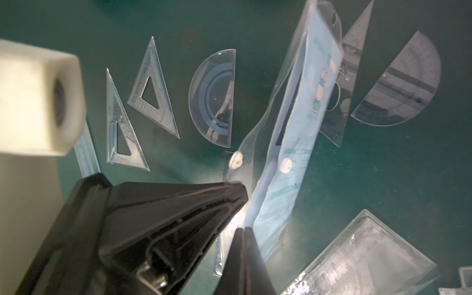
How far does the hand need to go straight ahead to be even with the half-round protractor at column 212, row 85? 14.5 centimeters.
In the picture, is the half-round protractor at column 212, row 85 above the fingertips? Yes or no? Yes.
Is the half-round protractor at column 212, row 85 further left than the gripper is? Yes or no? Yes.
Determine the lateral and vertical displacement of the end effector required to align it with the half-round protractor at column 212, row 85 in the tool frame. Left 3.8 centimeters, then up 5.8 centimeters.
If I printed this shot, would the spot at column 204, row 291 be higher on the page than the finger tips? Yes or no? No.
